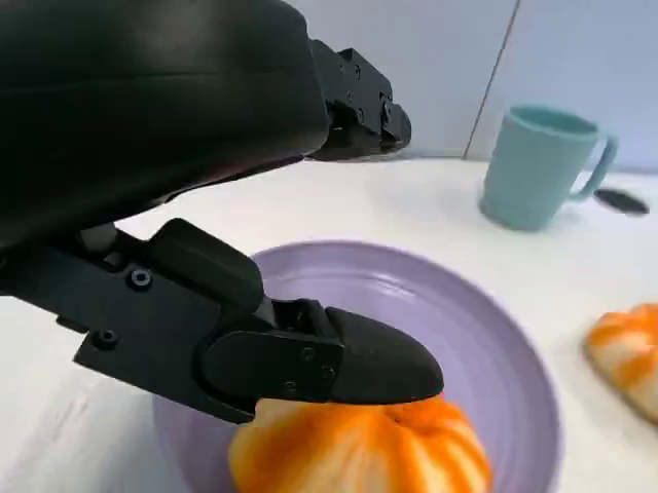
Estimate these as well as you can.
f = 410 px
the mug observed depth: 12 inches.
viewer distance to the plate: 9 inches.
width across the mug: 4 inches.
